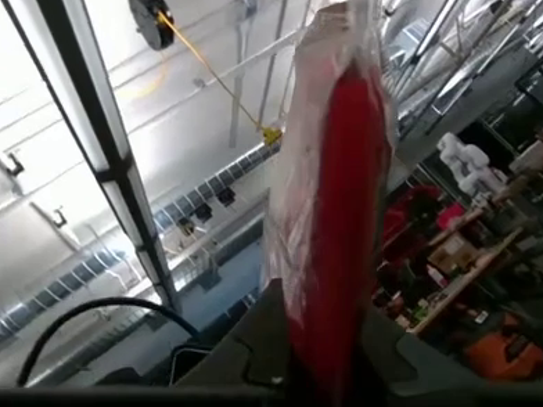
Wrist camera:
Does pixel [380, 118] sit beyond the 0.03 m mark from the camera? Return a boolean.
true
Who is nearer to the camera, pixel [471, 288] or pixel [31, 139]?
pixel [31, 139]
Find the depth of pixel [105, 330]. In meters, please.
4.56
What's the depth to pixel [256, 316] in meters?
0.08
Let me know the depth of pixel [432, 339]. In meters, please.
2.97
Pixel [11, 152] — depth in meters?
2.74
